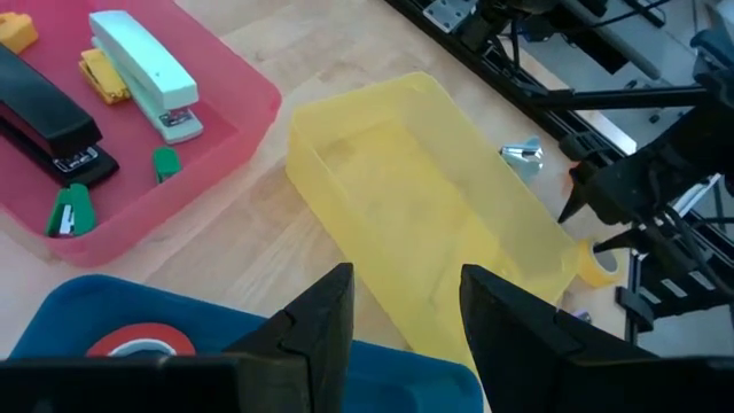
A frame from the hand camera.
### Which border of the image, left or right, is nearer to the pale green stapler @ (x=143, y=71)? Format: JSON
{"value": "left"}

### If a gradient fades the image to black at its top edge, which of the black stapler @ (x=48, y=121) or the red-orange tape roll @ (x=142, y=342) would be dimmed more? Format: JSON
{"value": "the black stapler"}

